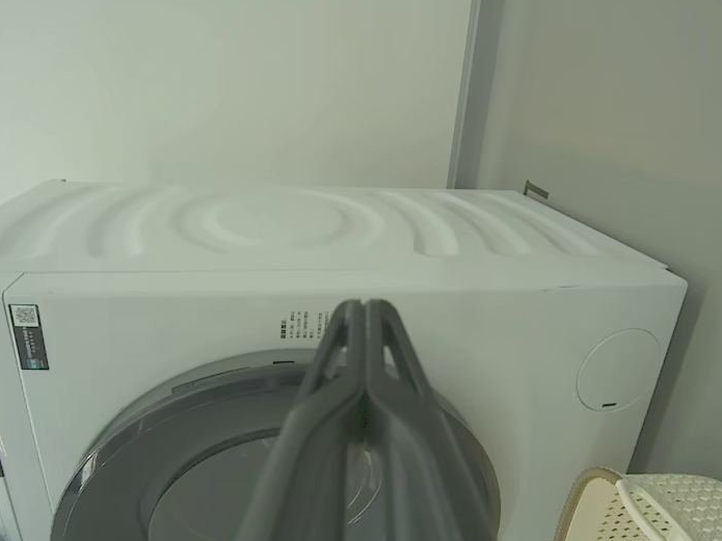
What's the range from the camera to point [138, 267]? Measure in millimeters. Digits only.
493
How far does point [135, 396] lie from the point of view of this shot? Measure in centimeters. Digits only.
48.0
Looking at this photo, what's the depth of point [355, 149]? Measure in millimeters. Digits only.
1069
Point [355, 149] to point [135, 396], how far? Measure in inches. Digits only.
28.6
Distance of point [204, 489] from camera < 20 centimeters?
No
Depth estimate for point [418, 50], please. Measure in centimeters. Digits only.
102.1
